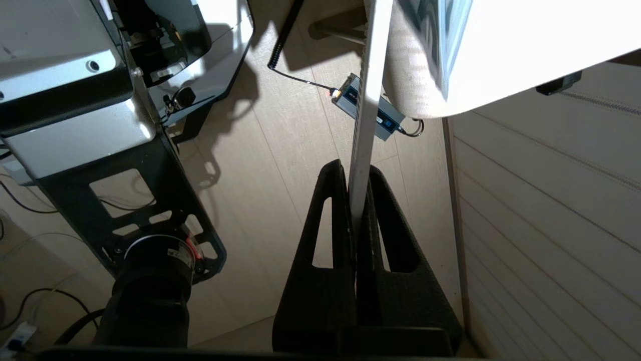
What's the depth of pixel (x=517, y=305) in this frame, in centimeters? Estimated at 103.4 cm.
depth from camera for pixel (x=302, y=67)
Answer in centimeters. About 96.0 cm from the camera.
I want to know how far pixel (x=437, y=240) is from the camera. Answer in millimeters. Approximately 1343 mm.
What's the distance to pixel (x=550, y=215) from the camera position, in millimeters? That's 735 mm.
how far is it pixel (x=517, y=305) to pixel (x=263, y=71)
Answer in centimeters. Around 107.4 cm.
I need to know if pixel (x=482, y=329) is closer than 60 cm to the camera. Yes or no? no
